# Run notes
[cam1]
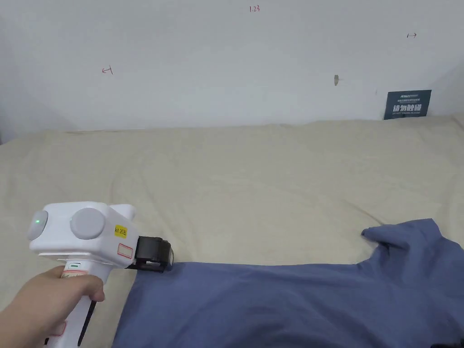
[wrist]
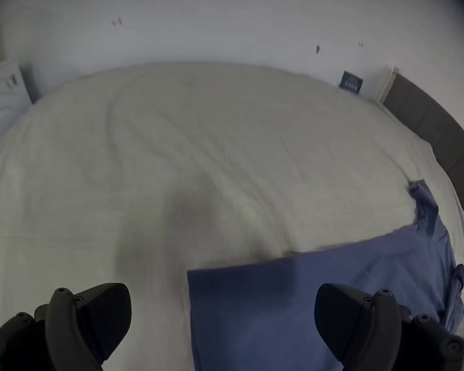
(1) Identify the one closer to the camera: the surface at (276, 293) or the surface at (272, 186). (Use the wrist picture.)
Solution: Should be the surface at (276, 293).
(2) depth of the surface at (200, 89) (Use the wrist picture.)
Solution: Close to 16.7 inches.
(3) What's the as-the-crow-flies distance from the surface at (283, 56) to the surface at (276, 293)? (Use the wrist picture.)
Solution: My estimate is 37.9 inches.
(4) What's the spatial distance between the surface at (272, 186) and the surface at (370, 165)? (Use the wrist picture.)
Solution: Roughly 9.7 inches in a straight line.
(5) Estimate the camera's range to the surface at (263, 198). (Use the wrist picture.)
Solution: 7.7 inches or so.
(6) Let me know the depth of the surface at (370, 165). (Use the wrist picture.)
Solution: Maybe 11.0 inches.
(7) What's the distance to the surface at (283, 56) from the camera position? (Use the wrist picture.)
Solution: Roughly 27.4 inches from the viewpoint.
